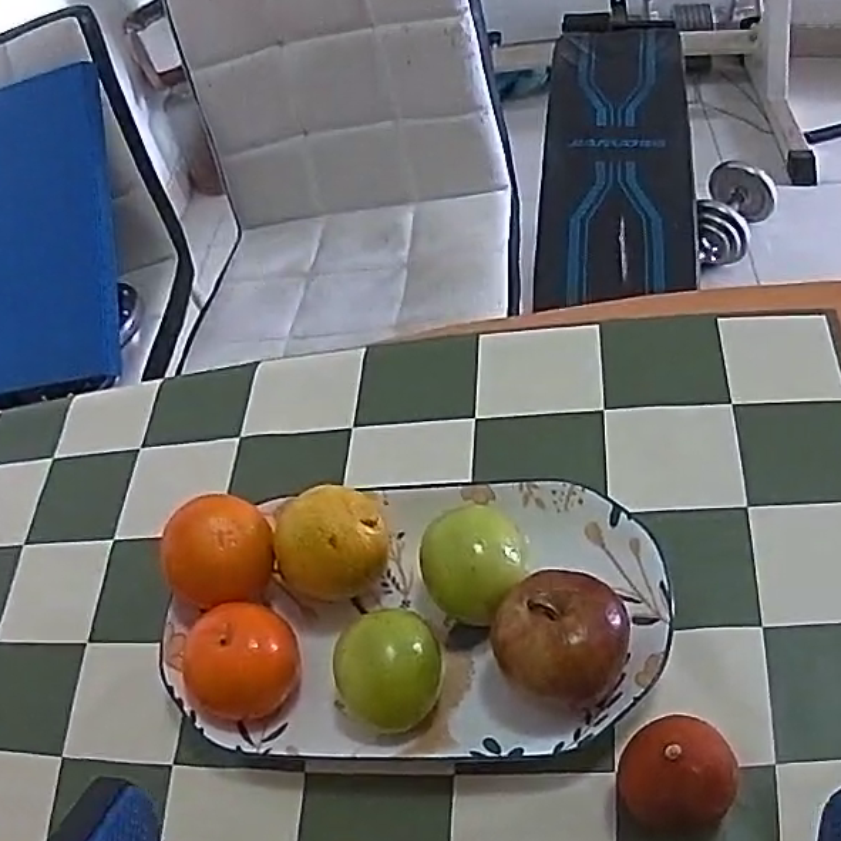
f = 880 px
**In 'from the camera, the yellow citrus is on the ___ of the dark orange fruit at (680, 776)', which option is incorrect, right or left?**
right

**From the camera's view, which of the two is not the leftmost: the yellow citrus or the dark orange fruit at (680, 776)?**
the dark orange fruit

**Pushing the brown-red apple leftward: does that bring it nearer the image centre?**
yes

